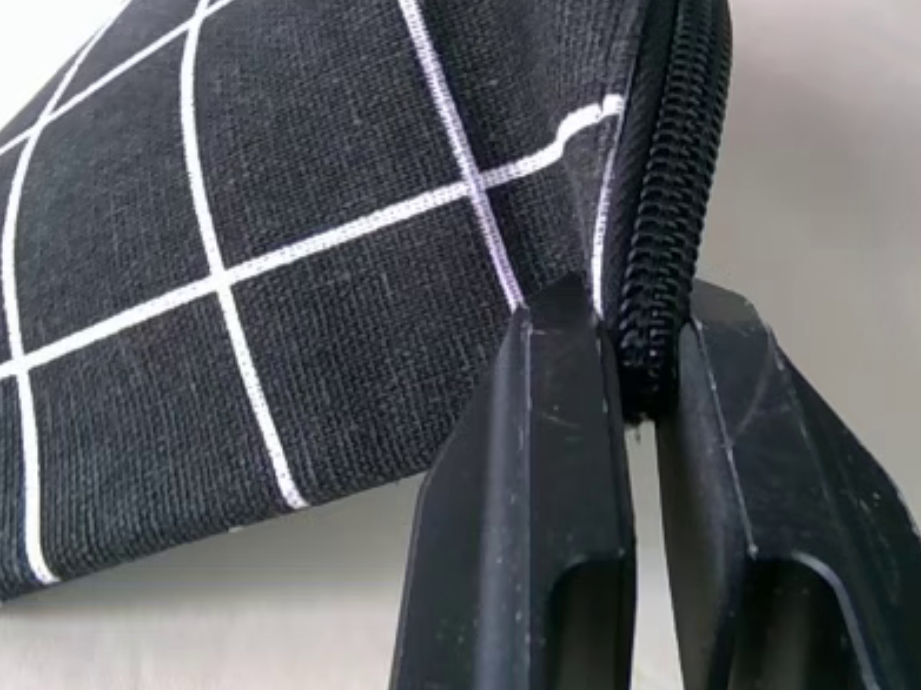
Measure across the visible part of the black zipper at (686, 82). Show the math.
Real size ≈ 1.1 cm
Opposite edges: (634, 77), (725, 86)
Size in pixels = √((725 - 634)² + (86 - 77)²) = 91 px
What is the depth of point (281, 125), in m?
0.139
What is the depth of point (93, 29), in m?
0.241
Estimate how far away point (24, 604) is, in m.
0.149
